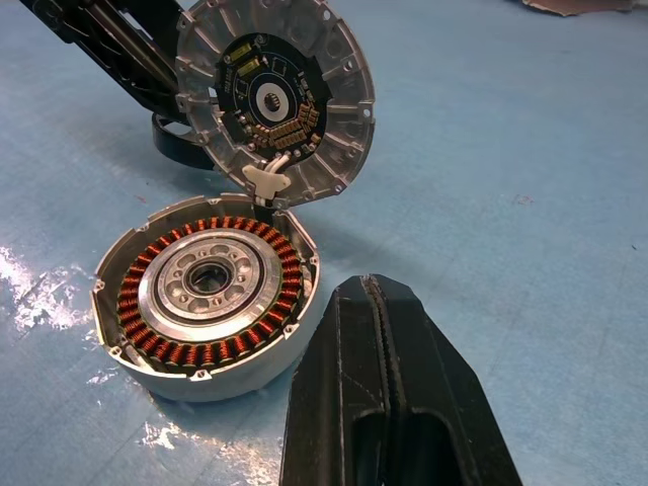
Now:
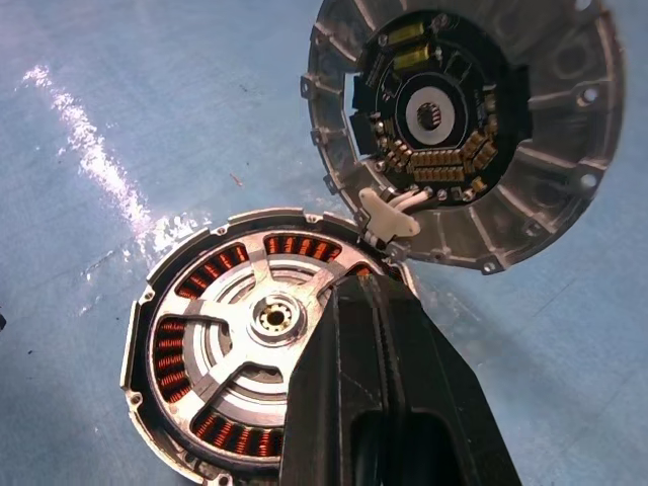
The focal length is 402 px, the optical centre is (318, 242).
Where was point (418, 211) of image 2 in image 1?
[285, 169]
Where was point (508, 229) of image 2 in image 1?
[340, 159]
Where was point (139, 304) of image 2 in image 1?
[94, 292]
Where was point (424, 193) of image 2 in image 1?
[286, 156]
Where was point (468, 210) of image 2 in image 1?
[314, 156]
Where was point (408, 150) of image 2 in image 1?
[266, 129]
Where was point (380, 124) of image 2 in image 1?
[242, 117]
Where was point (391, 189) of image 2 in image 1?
[263, 161]
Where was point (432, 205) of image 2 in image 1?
[293, 161]
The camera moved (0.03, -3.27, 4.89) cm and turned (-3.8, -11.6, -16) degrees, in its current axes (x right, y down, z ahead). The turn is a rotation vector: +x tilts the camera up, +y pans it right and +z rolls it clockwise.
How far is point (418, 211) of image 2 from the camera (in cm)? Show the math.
In image 1: (285, 169)
Lens distortion: small
With the camera's turn undone = (285, 169) rotated by (3.8, 11.6, 16) degrees = (392, 146)
Parallax in y = 146 − 211 = -65 px
Pixels from centre = 146 − 242 = -96 px
Depth = (focal length × move down − pixels from centre × move ahead) / parallax = (402 × (-3.27) − (-96) × 4.89) / (-65) = (-1314.54 − (-469.44)) / (-65) = -845.1 / (-65) = 13.0 cm
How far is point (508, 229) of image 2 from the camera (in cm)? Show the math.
In image 1: (340, 159)
Lens distortion: small
With the camera's turn undone = (340, 159) rotated by (3.8, 11.6, 16) degrees = (451, 149)
Parallax in y = 149 − 229 = -80 px
Pixels from centre = 149 − 242 = -93 px
Depth = (focal length × move down − pixels from centre × move ahead) / parallax = (402 × (-3.27) − (-93) × 4.89) / (-80) = (-1314.54 − (-454.77)) / (-80) = -859.77 / (-80) = 10.7 cm
